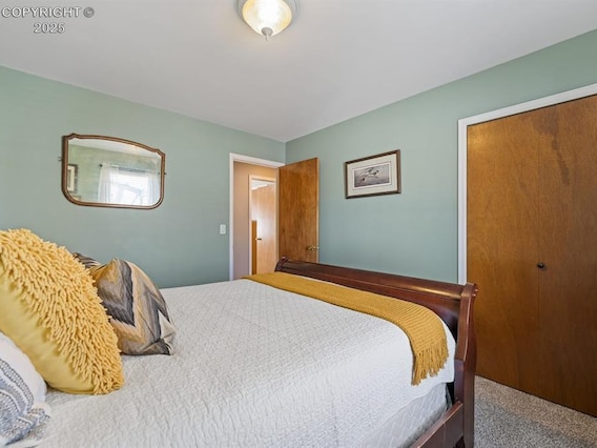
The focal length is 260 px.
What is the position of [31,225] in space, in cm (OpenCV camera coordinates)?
(-219, 1, 215)

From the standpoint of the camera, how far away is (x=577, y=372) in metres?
1.70

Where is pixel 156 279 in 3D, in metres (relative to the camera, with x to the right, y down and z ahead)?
(-1.49, 0.58, 2.75)

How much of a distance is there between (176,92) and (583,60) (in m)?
3.08

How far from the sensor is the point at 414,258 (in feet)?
8.16

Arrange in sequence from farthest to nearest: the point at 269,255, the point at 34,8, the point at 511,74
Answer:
the point at 269,255 > the point at 511,74 > the point at 34,8

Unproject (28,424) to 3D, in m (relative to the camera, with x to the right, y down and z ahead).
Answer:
(-0.55, 0.41, 0.53)

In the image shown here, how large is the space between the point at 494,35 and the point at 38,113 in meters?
3.48

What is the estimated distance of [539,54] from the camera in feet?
6.09

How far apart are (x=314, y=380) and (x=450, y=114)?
2.42 metres

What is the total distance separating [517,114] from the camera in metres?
1.93

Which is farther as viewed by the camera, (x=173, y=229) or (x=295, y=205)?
(x=295, y=205)

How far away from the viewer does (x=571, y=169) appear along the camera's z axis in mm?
1720

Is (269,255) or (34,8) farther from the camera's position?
(269,255)

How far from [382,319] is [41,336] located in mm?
1155

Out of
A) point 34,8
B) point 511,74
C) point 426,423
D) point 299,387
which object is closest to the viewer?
point 299,387

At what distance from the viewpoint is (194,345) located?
3.27 ft

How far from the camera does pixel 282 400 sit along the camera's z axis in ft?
2.42

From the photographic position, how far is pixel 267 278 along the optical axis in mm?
2121

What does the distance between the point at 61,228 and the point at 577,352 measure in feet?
13.1

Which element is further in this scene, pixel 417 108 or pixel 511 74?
pixel 417 108

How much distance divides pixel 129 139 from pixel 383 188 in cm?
261

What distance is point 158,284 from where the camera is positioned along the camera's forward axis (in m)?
2.78
